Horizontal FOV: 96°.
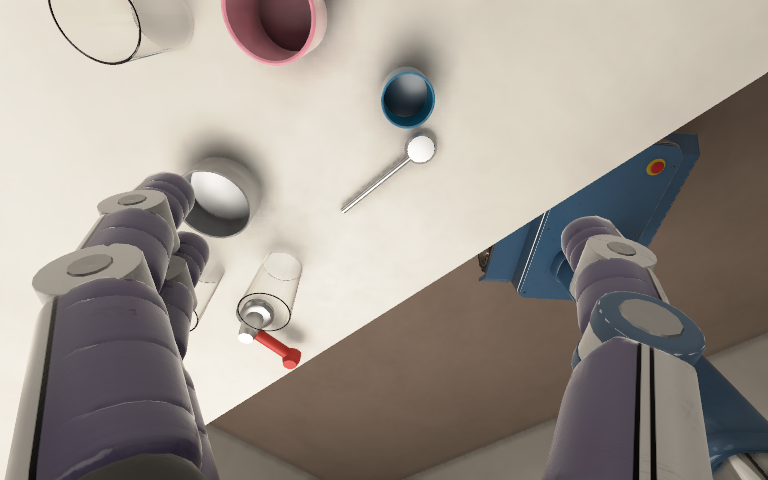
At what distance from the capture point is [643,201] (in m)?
1.013

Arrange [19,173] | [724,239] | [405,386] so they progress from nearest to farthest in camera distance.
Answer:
[19,173]
[724,239]
[405,386]

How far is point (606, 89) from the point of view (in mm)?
428

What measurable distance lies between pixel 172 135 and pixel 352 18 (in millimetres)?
274

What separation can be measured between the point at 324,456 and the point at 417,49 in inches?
100.43

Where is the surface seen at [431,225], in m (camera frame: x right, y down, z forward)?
(0.072, -0.022, 0.530)

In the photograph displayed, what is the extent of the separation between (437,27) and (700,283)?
5.898ft

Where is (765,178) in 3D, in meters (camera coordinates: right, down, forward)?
(1.385, -0.223, 1.263)

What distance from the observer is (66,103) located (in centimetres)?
43.3

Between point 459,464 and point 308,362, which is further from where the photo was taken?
point 459,464

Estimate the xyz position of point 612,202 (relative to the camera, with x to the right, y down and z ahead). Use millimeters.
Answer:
(666, -109, 1014)

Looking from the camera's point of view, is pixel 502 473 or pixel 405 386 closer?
pixel 405 386

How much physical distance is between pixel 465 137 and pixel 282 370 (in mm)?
569

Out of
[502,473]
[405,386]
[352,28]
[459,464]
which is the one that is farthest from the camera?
[459,464]

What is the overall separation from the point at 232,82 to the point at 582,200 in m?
0.964

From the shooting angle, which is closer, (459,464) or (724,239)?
(724,239)

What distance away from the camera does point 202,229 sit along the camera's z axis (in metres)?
0.480

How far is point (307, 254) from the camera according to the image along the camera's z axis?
557 millimetres

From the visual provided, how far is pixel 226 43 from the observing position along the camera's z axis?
15.71 inches

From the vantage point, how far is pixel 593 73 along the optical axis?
41.8 centimetres

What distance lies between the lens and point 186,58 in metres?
0.407

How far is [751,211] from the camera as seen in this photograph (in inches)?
52.57

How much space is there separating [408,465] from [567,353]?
1.367 meters
